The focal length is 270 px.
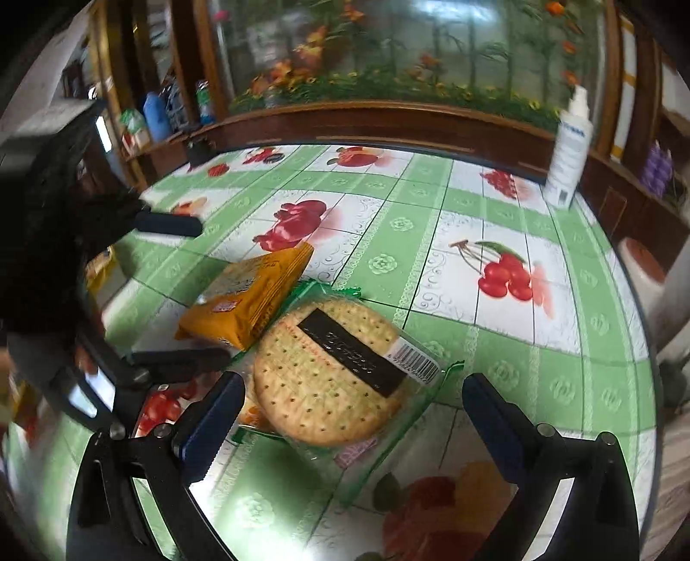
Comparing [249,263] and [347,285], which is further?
[347,285]

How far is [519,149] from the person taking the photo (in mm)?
742

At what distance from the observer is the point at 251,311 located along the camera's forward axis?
125 millimetres

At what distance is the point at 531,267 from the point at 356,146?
13.01 inches

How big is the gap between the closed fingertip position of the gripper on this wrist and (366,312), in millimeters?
30

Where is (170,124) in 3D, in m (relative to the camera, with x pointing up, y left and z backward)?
(1.078, 1.137, -1.110)

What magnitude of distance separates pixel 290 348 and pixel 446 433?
0.092m

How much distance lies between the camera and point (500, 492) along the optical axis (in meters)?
0.093

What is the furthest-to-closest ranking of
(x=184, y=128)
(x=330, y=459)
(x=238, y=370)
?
(x=184, y=128), (x=238, y=370), (x=330, y=459)

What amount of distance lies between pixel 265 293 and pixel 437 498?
138 millimetres

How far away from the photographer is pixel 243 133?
108.8 centimetres

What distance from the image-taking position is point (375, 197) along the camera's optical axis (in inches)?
10.79

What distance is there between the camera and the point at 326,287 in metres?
0.155

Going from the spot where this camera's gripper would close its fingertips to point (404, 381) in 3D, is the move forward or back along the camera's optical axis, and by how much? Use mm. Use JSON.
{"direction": "back", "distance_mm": 19}

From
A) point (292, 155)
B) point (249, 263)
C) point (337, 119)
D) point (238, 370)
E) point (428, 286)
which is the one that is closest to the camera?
point (238, 370)

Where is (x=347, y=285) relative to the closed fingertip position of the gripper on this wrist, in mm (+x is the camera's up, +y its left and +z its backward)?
(45, 4, -65)

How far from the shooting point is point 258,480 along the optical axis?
110mm

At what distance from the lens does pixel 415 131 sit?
2.832ft

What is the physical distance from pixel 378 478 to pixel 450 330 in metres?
0.100

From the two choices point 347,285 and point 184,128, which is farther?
point 184,128

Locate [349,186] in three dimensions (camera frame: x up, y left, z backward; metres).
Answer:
(0.130, 0.003, -0.295)

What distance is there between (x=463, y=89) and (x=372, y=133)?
422 mm

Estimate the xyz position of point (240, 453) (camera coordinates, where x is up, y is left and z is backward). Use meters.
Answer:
(-0.087, 0.061, -0.119)

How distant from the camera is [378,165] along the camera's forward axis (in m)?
0.329

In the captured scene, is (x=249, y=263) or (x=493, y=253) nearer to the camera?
(x=249, y=263)

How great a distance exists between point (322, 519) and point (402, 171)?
35.9 cm

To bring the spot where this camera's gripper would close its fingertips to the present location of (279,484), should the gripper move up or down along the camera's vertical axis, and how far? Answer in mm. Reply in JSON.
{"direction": "down", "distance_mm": 60}
